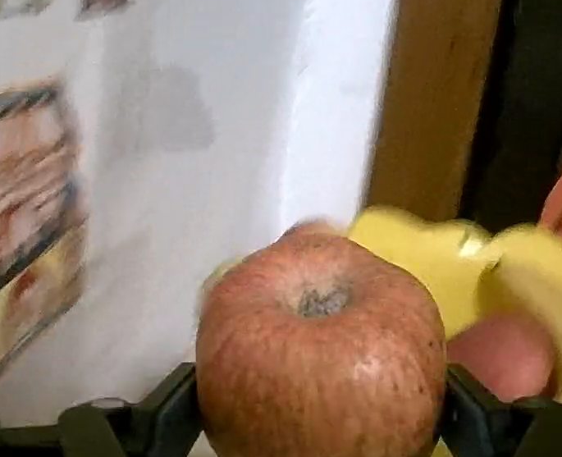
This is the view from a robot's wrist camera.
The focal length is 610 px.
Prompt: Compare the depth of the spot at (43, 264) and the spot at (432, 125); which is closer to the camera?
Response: The spot at (43, 264)

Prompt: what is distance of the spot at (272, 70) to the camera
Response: 43.1 centimetres

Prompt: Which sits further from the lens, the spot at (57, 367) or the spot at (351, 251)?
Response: The spot at (57, 367)

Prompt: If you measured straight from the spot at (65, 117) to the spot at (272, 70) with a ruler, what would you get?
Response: 23.1 centimetres

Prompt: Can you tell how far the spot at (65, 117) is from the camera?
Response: 22.6 centimetres

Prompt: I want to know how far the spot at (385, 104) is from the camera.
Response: 47.5 centimetres

